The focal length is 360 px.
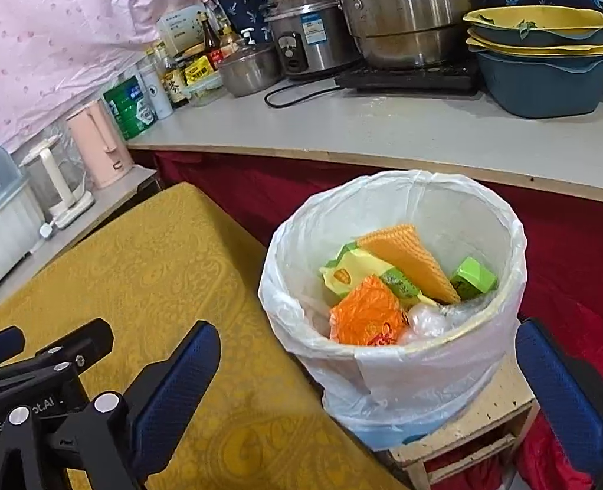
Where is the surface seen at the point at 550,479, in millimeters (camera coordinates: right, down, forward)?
(479, 504, 508)

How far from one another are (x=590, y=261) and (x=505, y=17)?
1.408 ft

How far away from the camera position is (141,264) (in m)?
0.499

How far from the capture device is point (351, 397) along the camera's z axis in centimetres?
31.0

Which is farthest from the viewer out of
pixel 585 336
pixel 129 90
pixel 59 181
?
pixel 129 90

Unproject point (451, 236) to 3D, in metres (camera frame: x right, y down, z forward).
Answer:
(0.183, -0.009, 0.423)

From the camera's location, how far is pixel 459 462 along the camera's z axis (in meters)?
0.564

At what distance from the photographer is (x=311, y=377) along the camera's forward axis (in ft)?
1.057

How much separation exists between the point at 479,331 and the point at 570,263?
1.133ft

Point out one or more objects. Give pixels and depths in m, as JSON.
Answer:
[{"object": "orange packet", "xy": [369, 319], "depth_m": 0.363}, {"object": "yellow-clothed table", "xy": [142, 275], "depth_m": 0.477}, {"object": "green box", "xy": [475, 278], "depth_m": 0.357}, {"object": "grey counter", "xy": [425, 145], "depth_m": 0.434}, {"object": "yellow-green packet", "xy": [357, 272], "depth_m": 0.390}, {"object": "white plastic bag", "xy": [402, 381], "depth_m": 0.266}]

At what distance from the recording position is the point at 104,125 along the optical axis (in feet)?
2.876

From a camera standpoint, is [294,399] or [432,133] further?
[432,133]

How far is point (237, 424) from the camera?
0.865 ft

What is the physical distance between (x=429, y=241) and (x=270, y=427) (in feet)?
1.013

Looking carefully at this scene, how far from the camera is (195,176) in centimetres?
98.3

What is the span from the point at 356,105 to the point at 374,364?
50.1 centimetres

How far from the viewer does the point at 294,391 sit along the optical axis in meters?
0.276

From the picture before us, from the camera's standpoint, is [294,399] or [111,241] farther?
[111,241]
